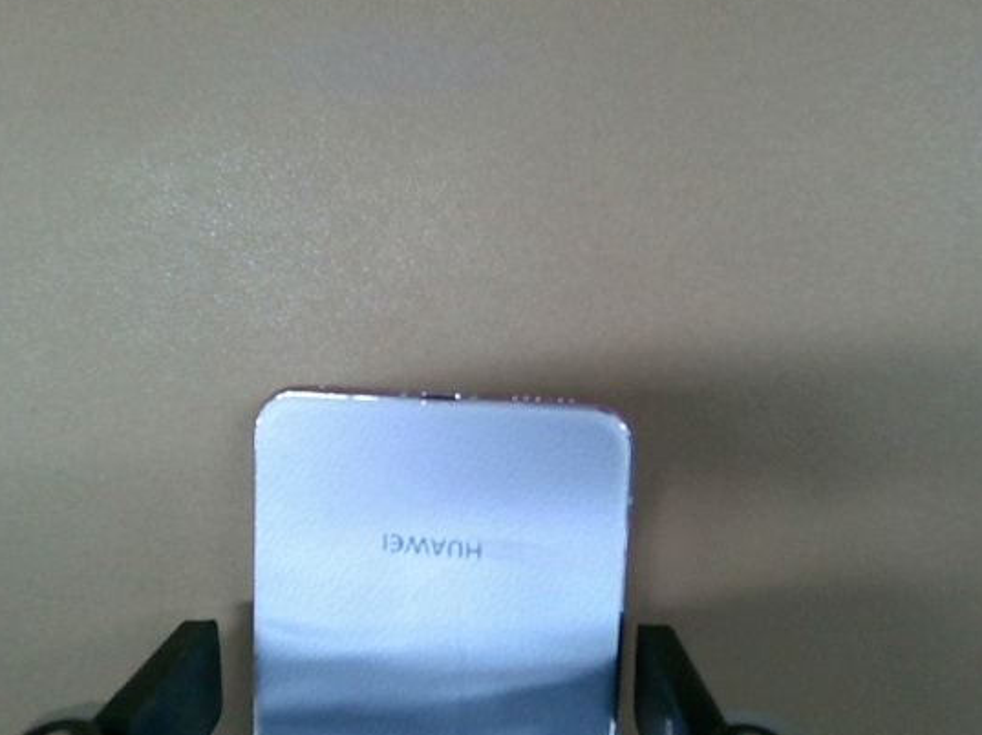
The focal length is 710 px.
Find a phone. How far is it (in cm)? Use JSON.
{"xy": [443, 532], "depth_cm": 14.2}
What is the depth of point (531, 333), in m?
0.152
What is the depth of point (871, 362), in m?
0.148
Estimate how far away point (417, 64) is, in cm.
15.0
